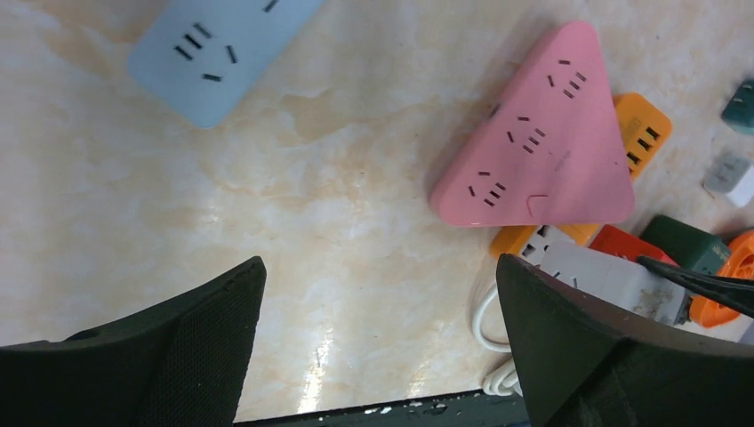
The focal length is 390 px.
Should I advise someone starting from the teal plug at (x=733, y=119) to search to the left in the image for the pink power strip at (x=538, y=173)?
Yes.
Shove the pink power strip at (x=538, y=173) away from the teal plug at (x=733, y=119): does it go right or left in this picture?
Left.
